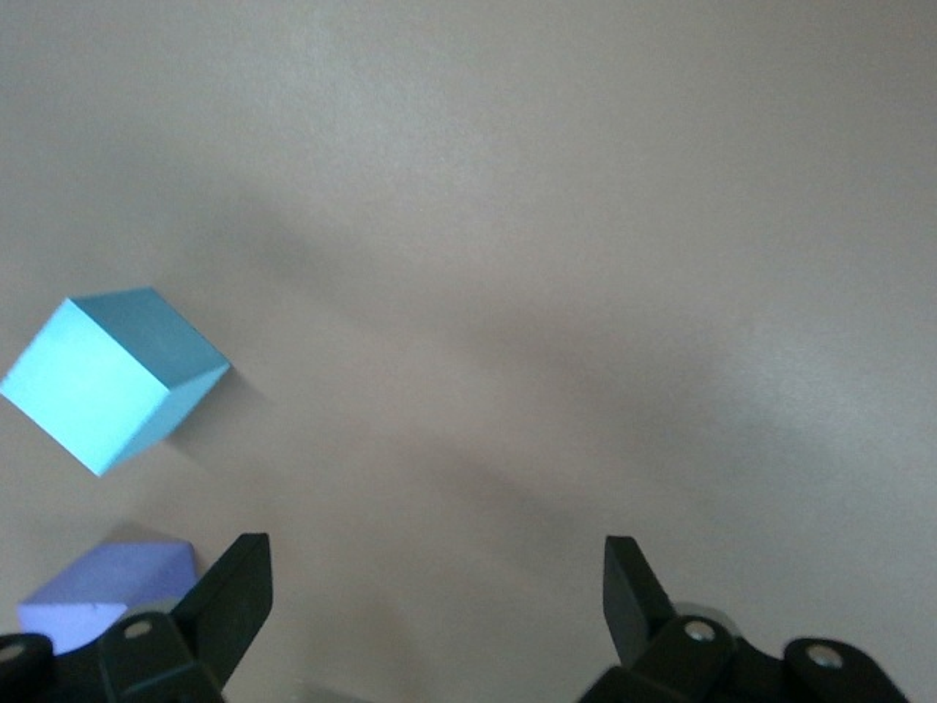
gripper to the blue block at column 114, row 369: go left or go right?
My answer: left.

Given the gripper's current pointing direction, how far ahead of the fingertips is the blue block at column 114, row 369?
9.3 cm more.

For the hand to aim right at the blue block at column 114, row 369, up or down according to its camera?
It has to go up to point at the blue block at column 114, row 369.

